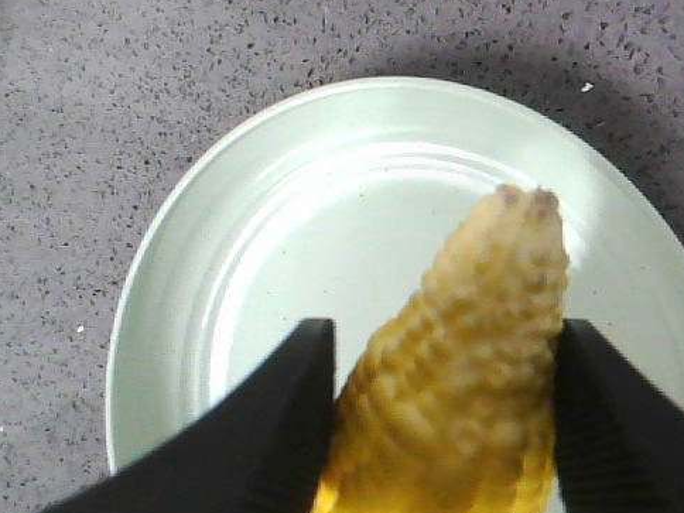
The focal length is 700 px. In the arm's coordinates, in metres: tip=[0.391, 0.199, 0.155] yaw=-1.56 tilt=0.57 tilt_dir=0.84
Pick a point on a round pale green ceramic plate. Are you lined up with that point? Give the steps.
Round pale green ceramic plate: at (324, 204)
Going straight down, the gripper lands at: (446, 368)
Error right in the image ≈ -0.080 m
Error up in the image ≈ 0.027 m
Image right, in the arm's axes = (cos(yaw), sin(yaw)) = (cos(-1.56), sin(-1.56)) = (0.011, -1.000)
Image up, in the arm's axes = (-sin(yaw), cos(yaw)) = (1.000, 0.011)
Move = error right × image right + error up × image up = -0.080 × (0.011, -1.000) + 0.027 × (1.000, 0.011) = (0.026, 0.080) m
Target = tip + move = (0.391, 0.199) + (0.026, 0.080) = (0.417, 0.279) m
Distance to move = √(0.026² + 0.080²) = 0.084 m
Lined up (within 0.02 m)? 0.084 ≥ 0.02, so no
